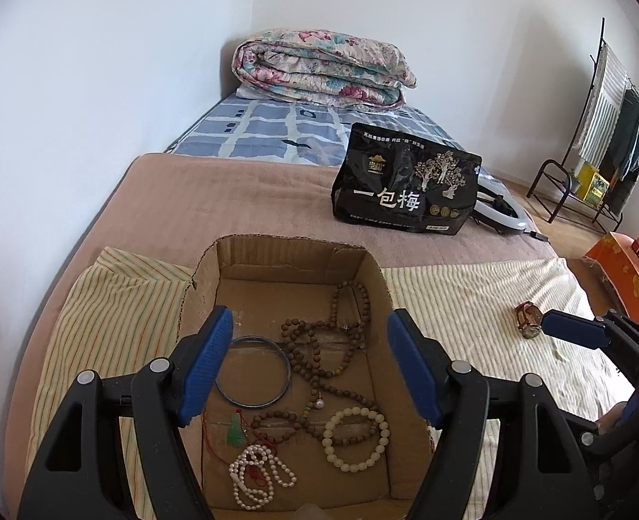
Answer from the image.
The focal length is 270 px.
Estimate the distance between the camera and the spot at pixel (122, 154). Around 378 mm.
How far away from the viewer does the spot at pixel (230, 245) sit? I'd estimate 267 mm.
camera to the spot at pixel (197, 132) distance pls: 640 mm from the camera.
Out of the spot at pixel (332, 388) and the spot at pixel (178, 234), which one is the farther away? The spot at pixel (178, 234), it's more distant.
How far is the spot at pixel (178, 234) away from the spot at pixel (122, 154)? My estimate is 234 mm.
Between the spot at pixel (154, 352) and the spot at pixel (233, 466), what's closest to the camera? The spot at pixel (233, 466).
